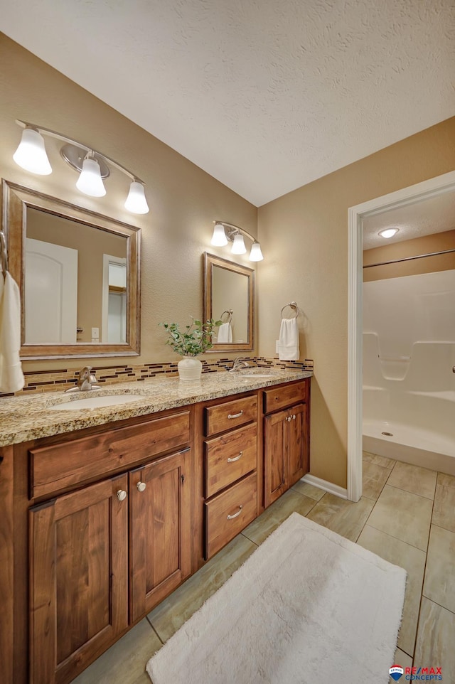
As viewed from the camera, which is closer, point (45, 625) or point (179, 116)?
point (45, 625)

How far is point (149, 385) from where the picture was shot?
4.67 ft

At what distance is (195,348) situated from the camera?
64.5 inches

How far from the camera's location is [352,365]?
5.94ft

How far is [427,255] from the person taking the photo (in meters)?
2.67

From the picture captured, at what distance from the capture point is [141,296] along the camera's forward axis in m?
1.56

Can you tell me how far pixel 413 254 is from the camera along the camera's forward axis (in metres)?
2.91

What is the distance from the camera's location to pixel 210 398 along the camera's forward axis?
3.87ft

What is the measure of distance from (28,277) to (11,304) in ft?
1.41

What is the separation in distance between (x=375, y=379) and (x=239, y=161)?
2.81 metres

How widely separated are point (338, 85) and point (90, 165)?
4.40 ft

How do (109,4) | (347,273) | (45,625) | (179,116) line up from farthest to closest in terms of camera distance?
(347,273) → (179,116) → (109,4) → (45,625)

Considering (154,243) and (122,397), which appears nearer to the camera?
(122,397)

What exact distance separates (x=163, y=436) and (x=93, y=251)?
1066mm

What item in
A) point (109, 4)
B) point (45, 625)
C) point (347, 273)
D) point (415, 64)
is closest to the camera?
point (45, 625)

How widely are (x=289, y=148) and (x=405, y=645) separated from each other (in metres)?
2.59

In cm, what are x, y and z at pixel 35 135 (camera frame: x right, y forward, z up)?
(-85, 111, 91)

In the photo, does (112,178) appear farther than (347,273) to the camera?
No

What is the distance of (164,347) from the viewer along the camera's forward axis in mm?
1676

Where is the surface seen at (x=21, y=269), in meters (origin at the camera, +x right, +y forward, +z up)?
(-0.93, 1.14, 0.33)

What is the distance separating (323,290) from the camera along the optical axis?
1.98 m

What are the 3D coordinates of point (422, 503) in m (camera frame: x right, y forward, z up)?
(1.34, 1.73, -1.11)

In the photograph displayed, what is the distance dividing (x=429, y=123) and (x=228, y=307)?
1702 millimetres
